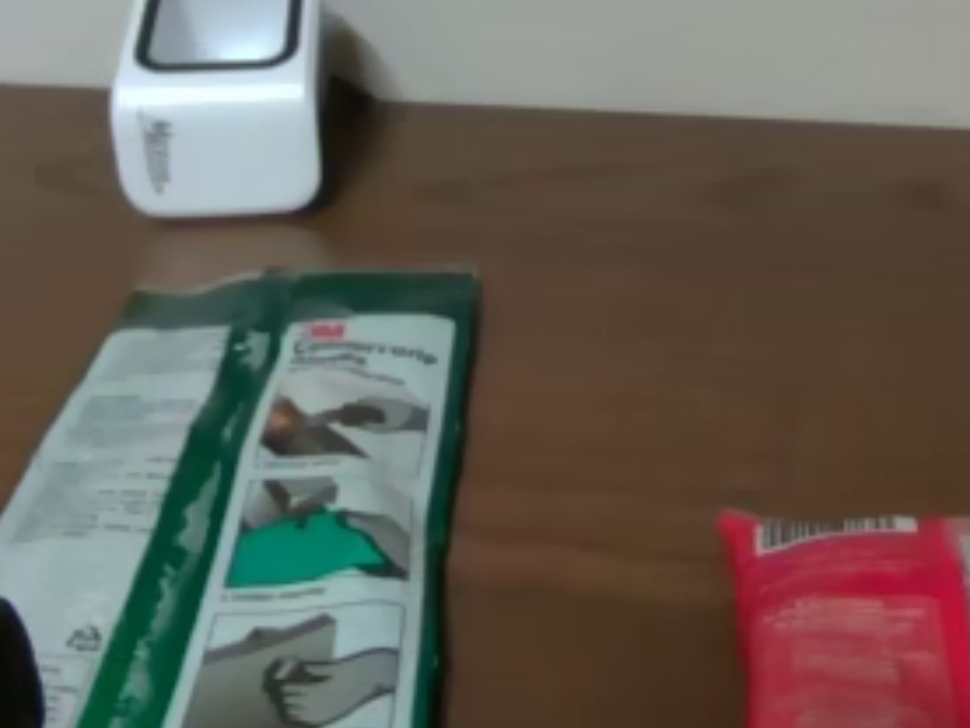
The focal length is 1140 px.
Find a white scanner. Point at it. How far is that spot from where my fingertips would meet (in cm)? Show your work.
Where the fingertips would meet: pixel (582, 689), depth ~ 9.5 cm
White scanner: pixel (218, 85), depth ~ 47.3 cm
Forward = object depth - fingertip depth = 47.3 - 9.5 = 37.8 cm
Right of the fingertips ~ -15.2 cm
Down from the fingertips ~ -11.2 cm
Distance = sqrt(forward**2 + right**2 + down**2) = sqrt(37.8**2 + (-15.2)**2 + (-11.2)**2) = 42.3 cm
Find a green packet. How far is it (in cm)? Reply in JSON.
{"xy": [211, 558], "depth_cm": 31.5}
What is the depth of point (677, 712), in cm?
28.9
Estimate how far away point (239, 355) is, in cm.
39.6
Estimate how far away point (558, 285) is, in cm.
46.4
